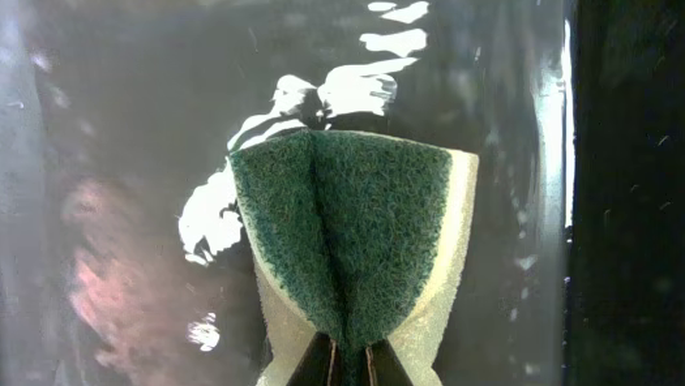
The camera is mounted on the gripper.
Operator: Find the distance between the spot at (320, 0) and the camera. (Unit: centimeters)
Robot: Estimated at 11.7 cm.
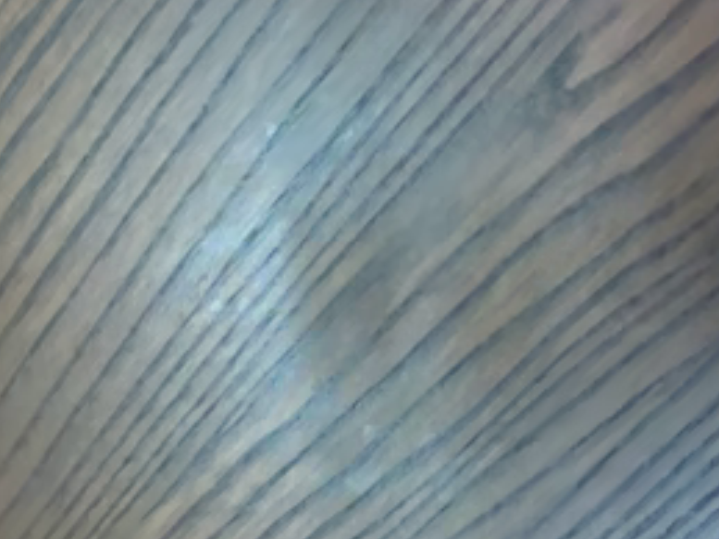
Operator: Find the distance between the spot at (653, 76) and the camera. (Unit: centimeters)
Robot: Estimated at 22.1 cm.
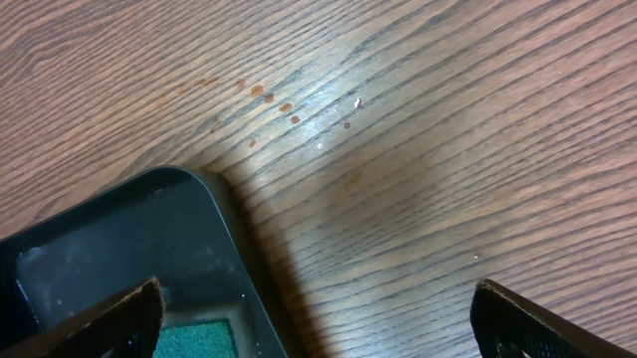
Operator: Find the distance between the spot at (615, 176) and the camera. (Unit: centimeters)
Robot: Estimated at 17.9 cm.
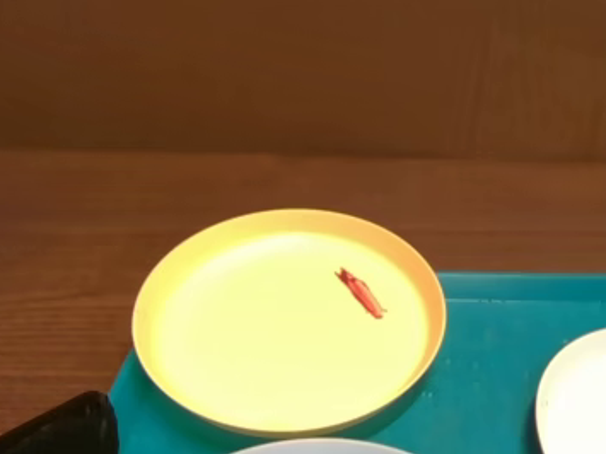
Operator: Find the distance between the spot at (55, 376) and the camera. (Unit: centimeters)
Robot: Estimated at 33.9 cm.
